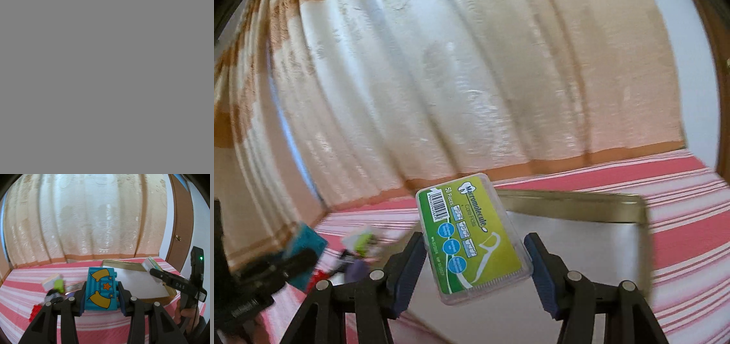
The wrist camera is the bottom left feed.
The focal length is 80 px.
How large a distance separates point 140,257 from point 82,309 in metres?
0.54

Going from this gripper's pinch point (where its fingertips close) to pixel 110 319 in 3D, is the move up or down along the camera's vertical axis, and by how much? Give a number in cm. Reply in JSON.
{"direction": "down", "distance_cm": 11.9}

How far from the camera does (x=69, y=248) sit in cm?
40.0

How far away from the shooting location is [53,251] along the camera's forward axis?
0.36 metres

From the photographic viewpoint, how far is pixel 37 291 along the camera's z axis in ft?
0.74

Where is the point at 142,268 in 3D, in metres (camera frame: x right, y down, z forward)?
(0.194, 0.028, 0.359)

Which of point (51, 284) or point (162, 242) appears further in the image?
point (162, 242)

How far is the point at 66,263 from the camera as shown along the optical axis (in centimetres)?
42.5

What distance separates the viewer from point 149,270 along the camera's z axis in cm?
18.7

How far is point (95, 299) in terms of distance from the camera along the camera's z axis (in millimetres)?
87

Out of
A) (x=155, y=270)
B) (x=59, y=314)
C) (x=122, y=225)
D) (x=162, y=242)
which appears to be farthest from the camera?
(x=162, y=242)

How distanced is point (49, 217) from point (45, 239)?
0.11 m

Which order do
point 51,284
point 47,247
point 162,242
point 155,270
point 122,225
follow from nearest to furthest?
point 155,270 < point 51,284 < point 47,247 < point 122,225 < point 162,242

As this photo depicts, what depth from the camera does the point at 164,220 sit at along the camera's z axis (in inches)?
14.26

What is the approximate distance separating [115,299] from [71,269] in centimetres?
33.4

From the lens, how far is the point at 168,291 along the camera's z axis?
0.23 meters

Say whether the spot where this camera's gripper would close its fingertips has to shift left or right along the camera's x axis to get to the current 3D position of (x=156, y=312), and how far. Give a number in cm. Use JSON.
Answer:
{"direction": "right", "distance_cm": 4.9}

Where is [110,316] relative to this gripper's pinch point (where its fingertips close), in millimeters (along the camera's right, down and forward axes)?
(23, 114, 57)

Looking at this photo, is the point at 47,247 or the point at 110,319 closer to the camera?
the point at 110,319

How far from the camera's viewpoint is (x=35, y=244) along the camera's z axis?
0.30 meters

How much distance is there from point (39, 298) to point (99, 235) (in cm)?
38.9

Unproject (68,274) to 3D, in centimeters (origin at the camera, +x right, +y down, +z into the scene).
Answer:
(-15.5, 5.1, 34.1)

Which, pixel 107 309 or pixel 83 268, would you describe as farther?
pixel 83 268

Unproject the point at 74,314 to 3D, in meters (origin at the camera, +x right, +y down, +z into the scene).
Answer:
(-0.027, 0.050, 0.063)

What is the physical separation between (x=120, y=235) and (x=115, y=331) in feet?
1.40

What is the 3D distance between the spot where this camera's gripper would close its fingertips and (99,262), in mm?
314

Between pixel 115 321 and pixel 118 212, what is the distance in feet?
1.41
